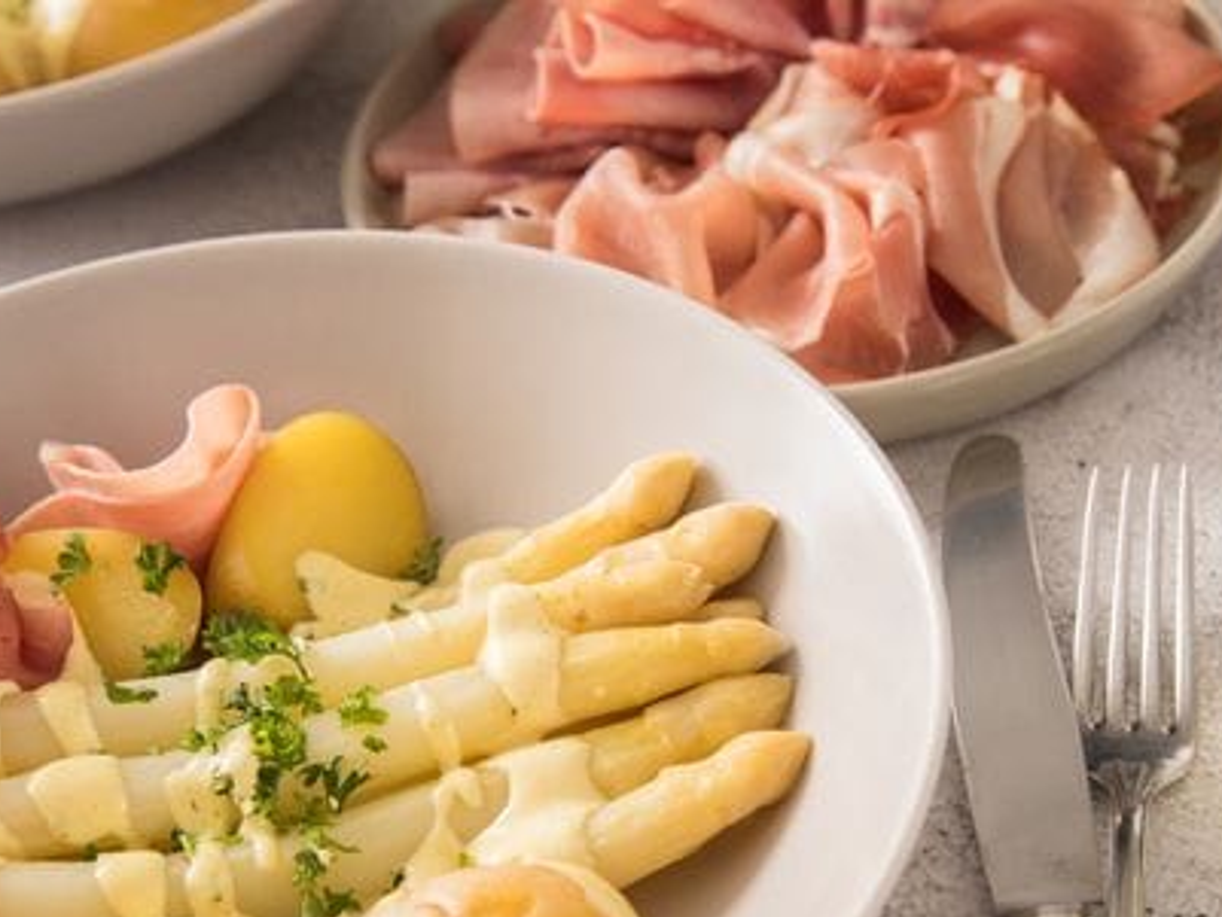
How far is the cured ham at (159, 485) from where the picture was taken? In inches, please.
approximately 25.2 inches

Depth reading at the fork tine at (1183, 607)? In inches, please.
approximately 25.6 inches

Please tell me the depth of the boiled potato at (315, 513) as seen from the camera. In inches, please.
approximately 25.4 inches

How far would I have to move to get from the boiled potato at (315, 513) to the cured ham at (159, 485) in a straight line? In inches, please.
approximately 1.1 inches

